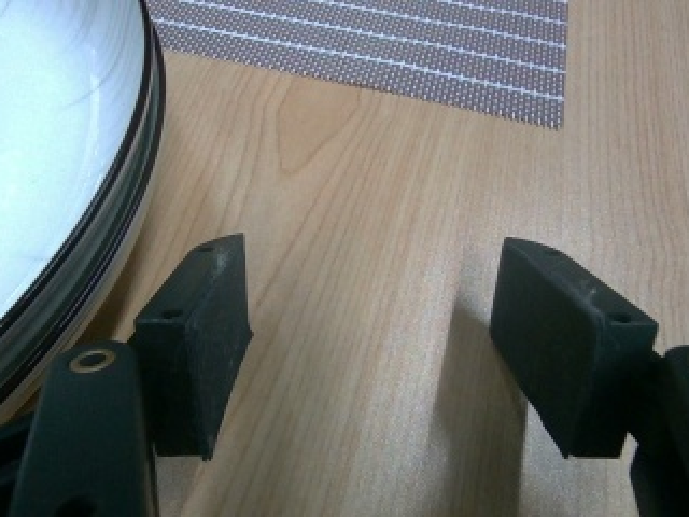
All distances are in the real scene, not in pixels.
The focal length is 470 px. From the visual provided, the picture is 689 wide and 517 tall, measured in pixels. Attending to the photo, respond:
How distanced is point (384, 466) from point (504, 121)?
0.335 ft

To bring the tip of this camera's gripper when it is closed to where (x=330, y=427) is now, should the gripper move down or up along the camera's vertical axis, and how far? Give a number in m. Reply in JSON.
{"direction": "down", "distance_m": 0.027}

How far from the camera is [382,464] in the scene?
0.094m

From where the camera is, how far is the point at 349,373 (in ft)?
0.336

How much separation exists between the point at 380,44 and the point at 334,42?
0.015 metres

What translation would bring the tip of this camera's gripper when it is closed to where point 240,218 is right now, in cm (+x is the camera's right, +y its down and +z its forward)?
(-3.3, -1.8, 0.7)

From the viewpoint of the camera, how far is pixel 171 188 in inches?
4.90

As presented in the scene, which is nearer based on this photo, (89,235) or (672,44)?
(89,235)

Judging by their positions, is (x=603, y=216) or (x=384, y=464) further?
(x=603, y=216)

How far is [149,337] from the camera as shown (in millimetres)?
64

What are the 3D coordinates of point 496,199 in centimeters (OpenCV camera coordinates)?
(4.0, -1.6, 12.6)

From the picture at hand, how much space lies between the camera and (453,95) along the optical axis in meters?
0.144

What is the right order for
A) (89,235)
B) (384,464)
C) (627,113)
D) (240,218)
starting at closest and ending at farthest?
(89,235)
(384,464)
(240,218)
(627,113)

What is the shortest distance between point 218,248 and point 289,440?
0.042 metres

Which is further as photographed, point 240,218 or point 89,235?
point 240,218

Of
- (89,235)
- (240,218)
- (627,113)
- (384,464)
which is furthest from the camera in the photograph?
(627,113)

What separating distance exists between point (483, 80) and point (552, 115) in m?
0.023

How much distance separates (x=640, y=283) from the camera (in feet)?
0.380

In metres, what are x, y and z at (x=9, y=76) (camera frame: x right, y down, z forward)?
(-0.090, -0.049, 0.122)

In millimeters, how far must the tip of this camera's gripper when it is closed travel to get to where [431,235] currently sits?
22

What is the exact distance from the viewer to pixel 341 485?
9.2 cm

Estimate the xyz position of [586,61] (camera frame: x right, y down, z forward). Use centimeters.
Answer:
(7.9, -6.4, 15.4)

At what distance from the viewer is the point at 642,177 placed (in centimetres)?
13.2

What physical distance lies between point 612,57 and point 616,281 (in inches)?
3.33

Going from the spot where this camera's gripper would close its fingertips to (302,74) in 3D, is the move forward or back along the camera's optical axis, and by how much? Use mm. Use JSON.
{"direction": "forward", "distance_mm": 33}

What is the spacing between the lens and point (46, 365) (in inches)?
2.69

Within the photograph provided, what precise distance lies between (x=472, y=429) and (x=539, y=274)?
3.8cm
